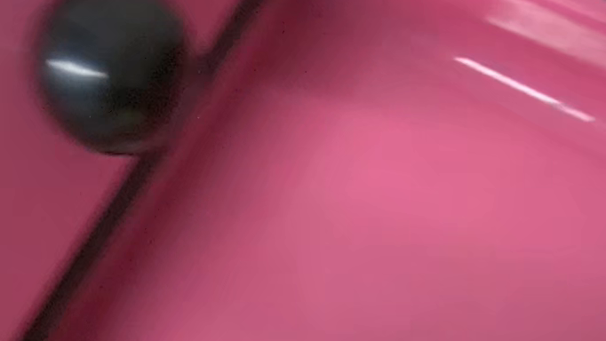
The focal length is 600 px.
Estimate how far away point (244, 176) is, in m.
0.187
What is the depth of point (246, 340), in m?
0.178
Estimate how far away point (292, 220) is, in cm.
18.1
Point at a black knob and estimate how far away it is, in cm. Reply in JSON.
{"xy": [111, 50], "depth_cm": 10.5}
